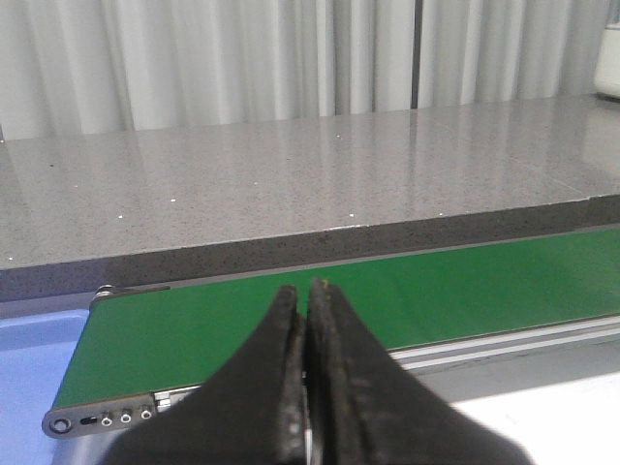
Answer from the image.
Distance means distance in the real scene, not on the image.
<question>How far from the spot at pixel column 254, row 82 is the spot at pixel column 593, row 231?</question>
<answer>about 81.9 centimetres</answer>
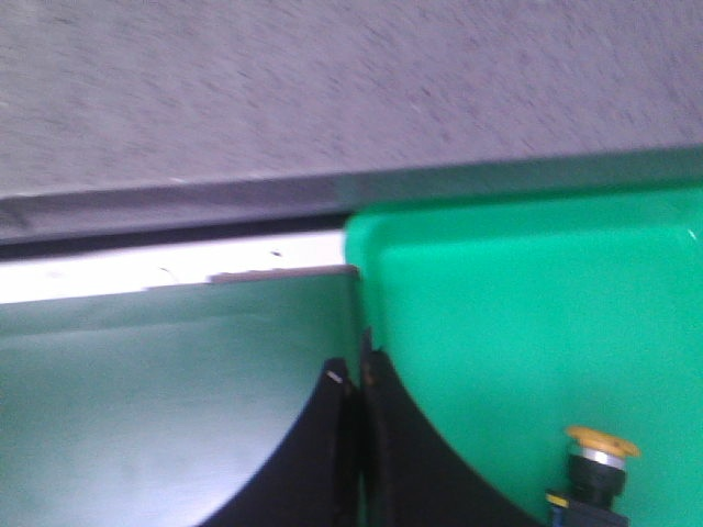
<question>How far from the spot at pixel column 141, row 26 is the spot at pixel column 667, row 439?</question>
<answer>about 39.2 centimetres</answer>
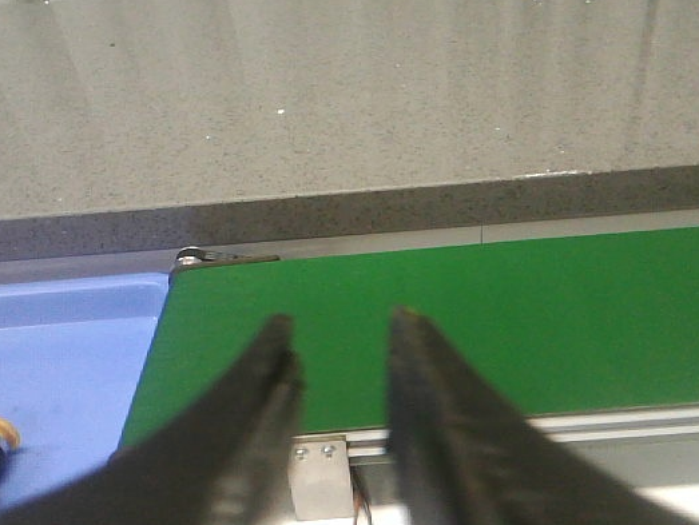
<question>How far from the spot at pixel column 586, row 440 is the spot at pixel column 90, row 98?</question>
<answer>about 57.6 centimetres</answer>
